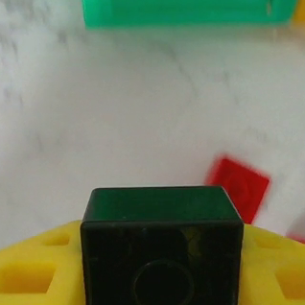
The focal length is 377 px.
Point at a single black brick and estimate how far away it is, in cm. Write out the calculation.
Location: (160, 229)
Edge pixels: (84, 272), (239, 272)
Apparent size = 239 - 84 = 155 px
Real size: about 3.0 cm
Distance from the camera = focal length * real size / apparent size = 377 * 3.0 / 155 = 7.3 cm
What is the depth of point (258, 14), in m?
0.218
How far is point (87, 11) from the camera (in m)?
0.202
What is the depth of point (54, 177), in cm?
22.5
